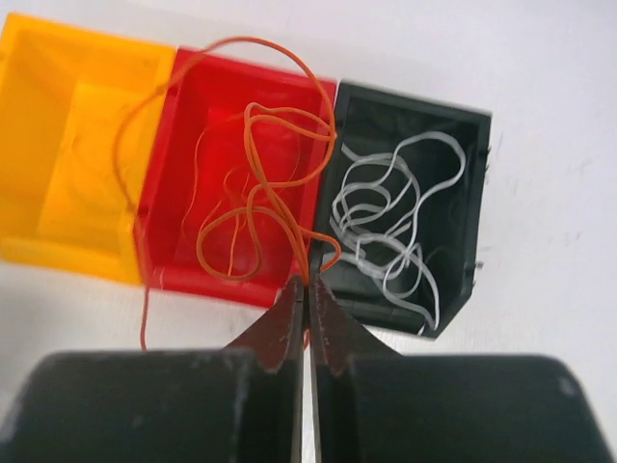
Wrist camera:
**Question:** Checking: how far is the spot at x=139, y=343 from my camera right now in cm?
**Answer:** 31.8 cm

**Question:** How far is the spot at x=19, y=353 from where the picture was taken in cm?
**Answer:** 30.9 cm

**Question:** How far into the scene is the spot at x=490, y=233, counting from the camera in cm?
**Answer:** 35.6 cm

